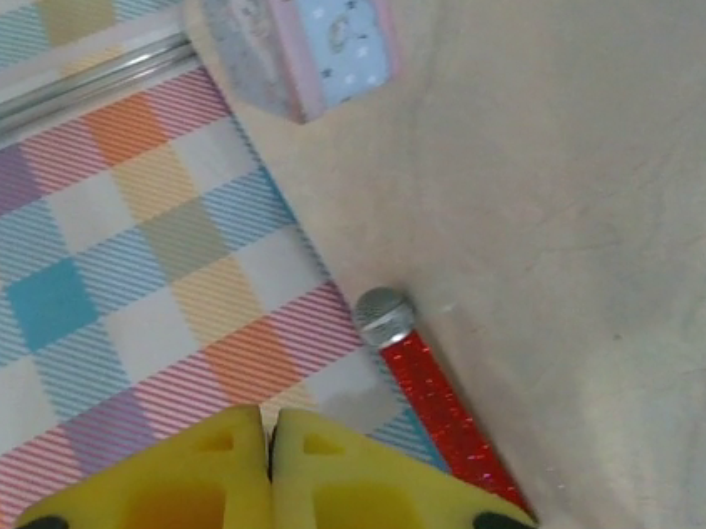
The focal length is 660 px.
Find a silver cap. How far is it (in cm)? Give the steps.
Pixel: (383, 311)
Edge pixels: (372, 288), (395, 342)
Apparent size = √((395 − 372)² + (342 − 288)²) = 59 px
Real size ≈ 4.9 cm
Depth = focal length × real size / apparent size = 660 × 4.9 / 59 = 54.8 cm
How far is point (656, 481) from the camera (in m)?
0.37
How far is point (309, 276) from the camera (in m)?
0.81
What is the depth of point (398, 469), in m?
0.07
